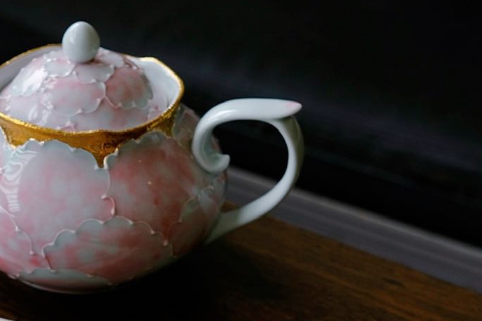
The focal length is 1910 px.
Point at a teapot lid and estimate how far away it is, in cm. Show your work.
Position in the image: (83, 87)
Opposite edges: (3, 87), (173, 96)
Size in pixels = sqrt((173 - 3)^2 + (96 - 87)^2) = 170 px
True size ≈ 7.1 cm
Depth = focal length * true size / size in pixels = 1910 * 7.1 / 170 = 79.8 cm
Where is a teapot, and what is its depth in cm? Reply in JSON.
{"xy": [83, 163], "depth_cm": 78.6}
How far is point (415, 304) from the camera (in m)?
0.84
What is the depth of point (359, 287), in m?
0.85
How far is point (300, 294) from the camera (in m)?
0.84
